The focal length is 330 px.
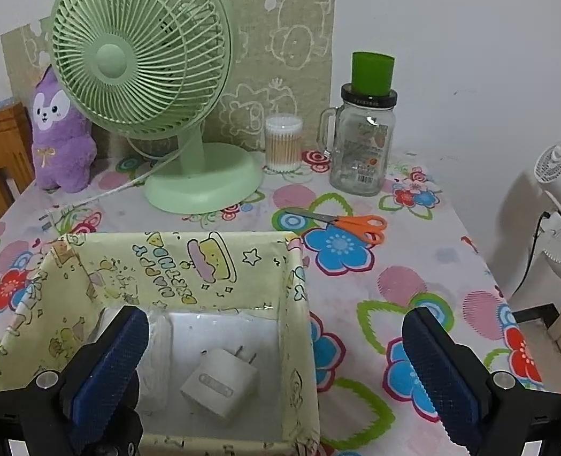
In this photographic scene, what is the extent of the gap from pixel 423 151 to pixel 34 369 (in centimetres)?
64.1

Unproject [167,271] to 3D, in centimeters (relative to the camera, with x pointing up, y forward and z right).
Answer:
(-3.5, 24.9, -8.9)

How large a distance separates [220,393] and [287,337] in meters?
0.065

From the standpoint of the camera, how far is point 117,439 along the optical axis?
7.7 cm

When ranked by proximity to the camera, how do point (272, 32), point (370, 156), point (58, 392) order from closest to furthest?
point (58, 392)
point (370, 156)
point (272, 32)

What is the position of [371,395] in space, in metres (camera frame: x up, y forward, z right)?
(-0.134, 0.233, 0.073)

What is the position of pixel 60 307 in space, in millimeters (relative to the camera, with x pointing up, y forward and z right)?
(-65, 215, -174)

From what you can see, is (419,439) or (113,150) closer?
(419,439)

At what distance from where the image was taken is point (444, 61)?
0.455m

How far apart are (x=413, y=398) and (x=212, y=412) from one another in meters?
0.158

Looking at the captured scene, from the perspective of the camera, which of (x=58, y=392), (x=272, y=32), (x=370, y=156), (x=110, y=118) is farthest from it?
(x=272, y=32)

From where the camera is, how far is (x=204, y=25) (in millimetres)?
243

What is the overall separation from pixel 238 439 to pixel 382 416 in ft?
0.362

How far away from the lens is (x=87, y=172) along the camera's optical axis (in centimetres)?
46.5

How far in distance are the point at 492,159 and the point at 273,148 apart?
46.6cm

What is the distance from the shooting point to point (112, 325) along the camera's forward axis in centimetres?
9.5

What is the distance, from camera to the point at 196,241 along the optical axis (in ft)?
0.775

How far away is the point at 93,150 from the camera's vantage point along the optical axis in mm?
453

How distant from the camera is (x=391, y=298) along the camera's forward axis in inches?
12.14

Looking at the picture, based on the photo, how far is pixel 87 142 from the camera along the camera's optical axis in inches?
17.45

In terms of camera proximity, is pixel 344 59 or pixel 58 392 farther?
pixel 344 59

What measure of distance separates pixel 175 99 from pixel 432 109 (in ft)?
1.456

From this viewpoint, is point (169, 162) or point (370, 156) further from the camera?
point (169, 162)
